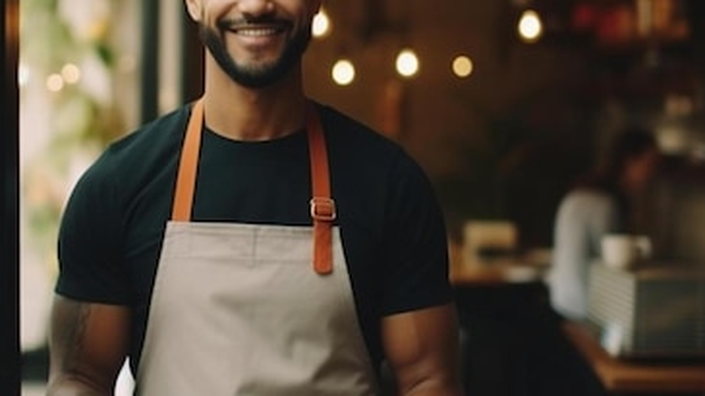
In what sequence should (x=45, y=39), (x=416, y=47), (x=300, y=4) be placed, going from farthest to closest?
(x=416, y=47) → (x=45, y=39) → (x=300, y=4)

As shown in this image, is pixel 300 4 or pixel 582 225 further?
pixel 582 225

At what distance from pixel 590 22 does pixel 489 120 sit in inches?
36.0

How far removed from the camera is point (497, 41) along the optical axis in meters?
8.60

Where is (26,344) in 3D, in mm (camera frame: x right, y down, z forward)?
(-1586, 715, 5774)

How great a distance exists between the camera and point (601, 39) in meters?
7.61

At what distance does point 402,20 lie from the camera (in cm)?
861

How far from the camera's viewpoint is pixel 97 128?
5673mm

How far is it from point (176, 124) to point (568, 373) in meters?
3.84

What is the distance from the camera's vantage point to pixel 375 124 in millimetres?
8505

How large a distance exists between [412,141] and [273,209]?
6.74 meters

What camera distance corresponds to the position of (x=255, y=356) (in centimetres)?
179

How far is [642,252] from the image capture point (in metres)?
4.83

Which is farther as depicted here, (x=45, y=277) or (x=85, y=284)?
(x=45, y=277)

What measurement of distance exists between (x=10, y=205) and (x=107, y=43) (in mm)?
4243

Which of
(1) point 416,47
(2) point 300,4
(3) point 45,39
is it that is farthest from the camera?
(1) point 416,47

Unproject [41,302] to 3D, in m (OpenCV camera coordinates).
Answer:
(-1.49, 0.50, 5.69)

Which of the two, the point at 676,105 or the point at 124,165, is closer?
the point at 124,165

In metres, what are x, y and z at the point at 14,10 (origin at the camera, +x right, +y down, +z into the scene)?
(-0.48, -0.27, 1.67)

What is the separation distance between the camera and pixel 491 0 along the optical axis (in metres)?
8.63

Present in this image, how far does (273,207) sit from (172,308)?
0.22 meters

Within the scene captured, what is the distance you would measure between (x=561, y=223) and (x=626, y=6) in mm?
2171

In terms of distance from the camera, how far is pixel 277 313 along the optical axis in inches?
71.2
